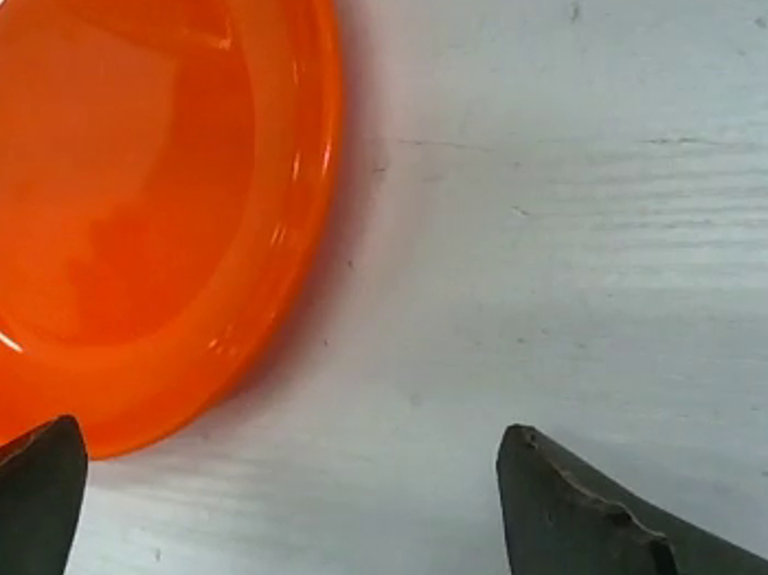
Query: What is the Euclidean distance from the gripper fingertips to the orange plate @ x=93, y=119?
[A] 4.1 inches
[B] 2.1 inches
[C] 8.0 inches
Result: A
